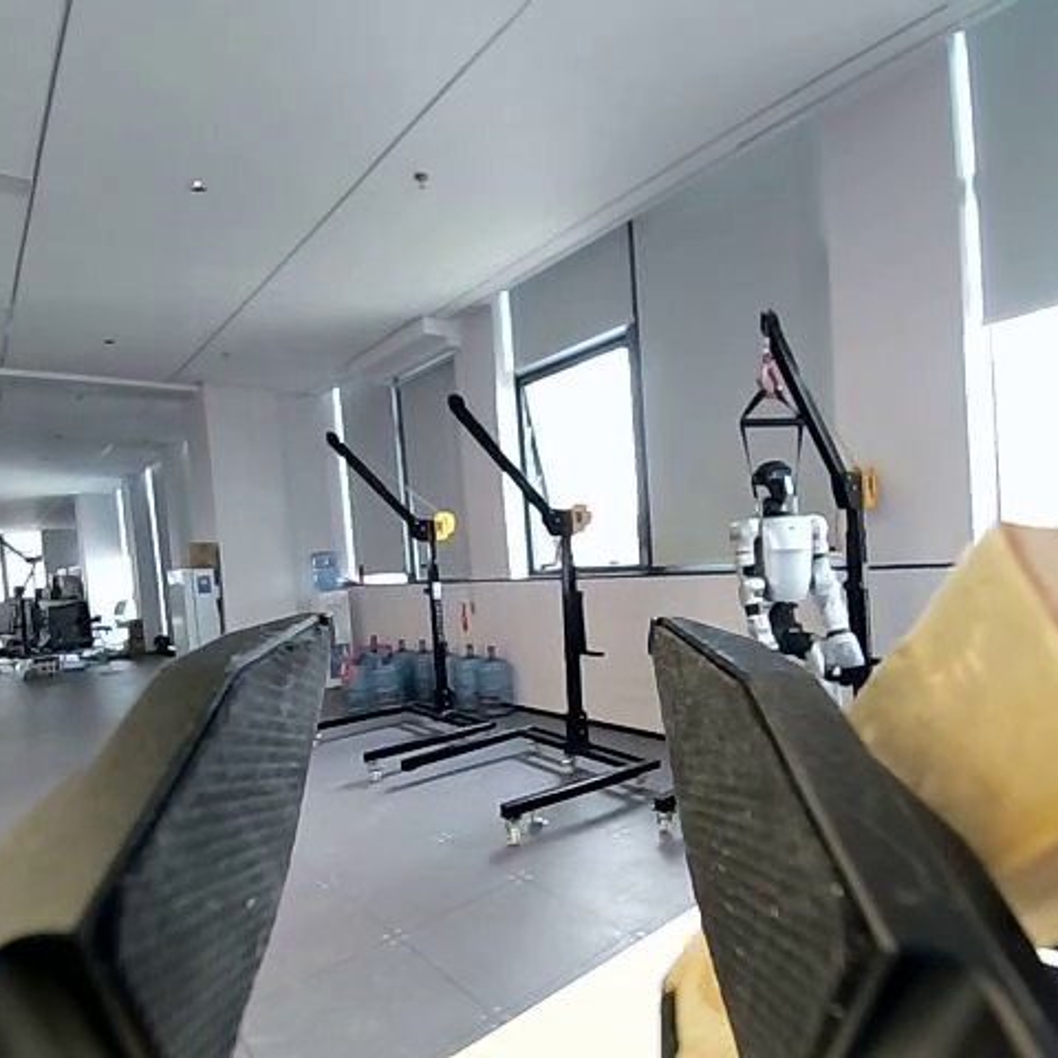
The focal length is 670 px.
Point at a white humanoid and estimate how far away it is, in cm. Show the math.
Location: (779, 545)
Opposite edges: (738, 587), (829, 562)
Apparent span = √((829 - 738)² + (587 - 562)²) = 94 px
Real span ≈ 28.9 cm
Depth = focal length × real span / apparent span = 670 × 28.9 / 94 = 206.0 cm
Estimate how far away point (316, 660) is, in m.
0.10
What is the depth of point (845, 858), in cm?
5.8
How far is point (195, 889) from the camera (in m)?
0.06
